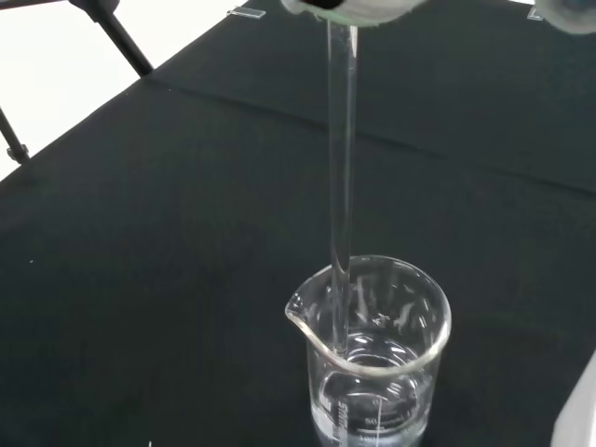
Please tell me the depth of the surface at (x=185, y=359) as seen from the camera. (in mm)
Its depth is about 356 mm.
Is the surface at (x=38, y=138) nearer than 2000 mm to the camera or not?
yes
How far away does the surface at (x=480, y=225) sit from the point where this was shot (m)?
About 0.431 m from the camera.
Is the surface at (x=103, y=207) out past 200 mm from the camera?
yes
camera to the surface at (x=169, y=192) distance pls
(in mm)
Around 476 mm.
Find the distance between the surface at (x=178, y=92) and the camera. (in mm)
Roughly 592 mm.
